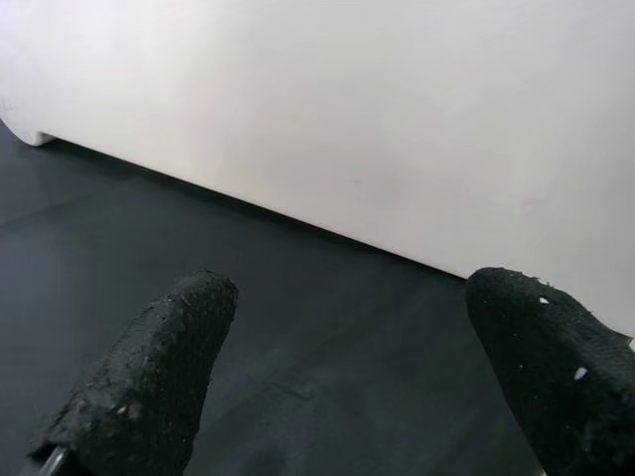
Q: The point at (331, 25) or the point at (198, 242), farther from camera?
a. the point at (331, 25)
b. the point at (198, 242)
A: b. the point at (198, 242)
Q: From the viewpoint of this shot, is the point at (541, 409) under 4 cm away?
a. No
b. Yes
A: a. No
Q: How far is the point at (213, 343) from me, looking through this camera?
a. 17.0 cm
b. 4.5 cm
c. 8.7 cm
A: c. 8.7 cm
Q: depth from camera for the point at (230, 18)
a. 11.0 cm
b. 42.2 cm
c. 21.5 cm
d. 82.6 cm
A: c. 21.5 cm
